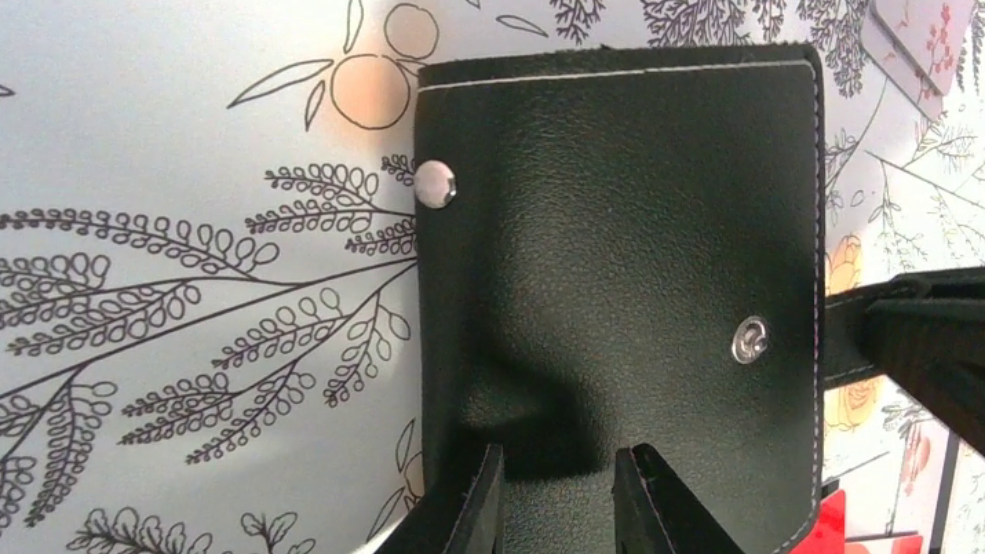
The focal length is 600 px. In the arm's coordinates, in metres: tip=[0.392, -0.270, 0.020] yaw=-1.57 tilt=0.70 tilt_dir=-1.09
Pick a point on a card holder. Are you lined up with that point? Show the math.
Card holder: at (621, 237)
Spot straight below the gripper: (554, 471)
Error right in the image ≈ 0.012 m
Error up in the image ≈ 0.038 m
Image right, in the arm's axes = (cos(yaw), sin(yaw)) = (cos(-1.57), sin(-1.57)) = (0.001, -1.000)
Image up, in the arm's axes = (-sin(yaw), cos(yaw)) = (1.000, 0.001)
Move = error right × image right + error up × image up = 0.012 × (0.001, -1.000) + 0.038 × (1.000, 0.001) = (0.038, -0.012) m
Target = tip + move = (0.392, -0.270) + (0.038, -0.012) = (0.430, -0.282) m
Length of the move = √(0.038² + (-0.012)²) = 0.040 m
Lined up (within 0.02 m)? 0.040 ≥ 0.02, so no
